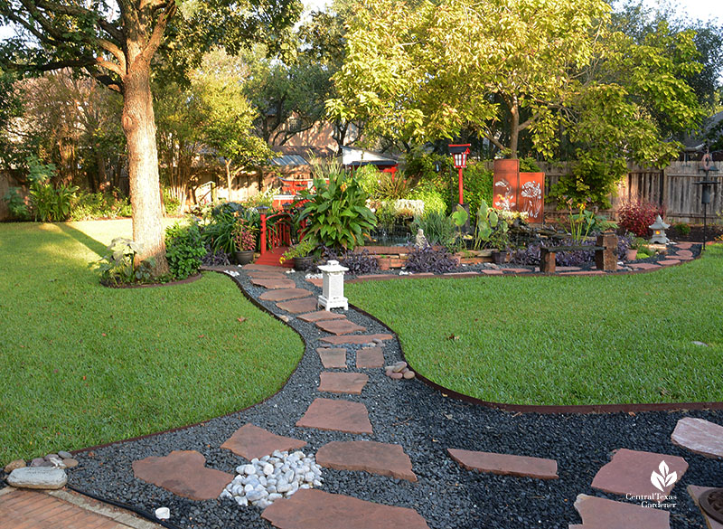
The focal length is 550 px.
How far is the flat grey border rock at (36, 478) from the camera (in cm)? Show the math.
Opposite edges: (6, 478), (67, 478)
Real size ≈ 27.8 cm
Size in pixels = 67 - 6 = 61 px
Depth = focal length × real size / size in pixels = 550 × 27.8 / 61 = 250.7 cm
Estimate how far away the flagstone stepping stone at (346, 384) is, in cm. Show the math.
Opposite edges: (319, 381), (367, 383)
Real size ≈ 34.4 cm
Size in pixels = √((367 - 319)² + (383 - 381)²) = 48 px
Depth = focal length × real size / size in pixels = 550 × 34.4 / 48 = 394.2 cm
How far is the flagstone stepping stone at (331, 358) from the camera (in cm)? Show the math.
Opposite edges: (316, 350), (346, 350)
Real size ≈ 24.4 cm
Size in pixels = 346 - 316 = 30 px
Depth = focal length × real size / size in pixels = 550 × 24.4 / 30 = 447.3 cm
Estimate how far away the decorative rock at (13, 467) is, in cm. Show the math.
Opposite edges: (3, 470), (25, 461)
Real size ≈ 11.5 cm
Size in pixels = √((25 - 3)² + (470 - 461)²) = 24 px
Depth = focal length × real size / size in pixels = 550 × 11.5 / 24 = 263.5 cm
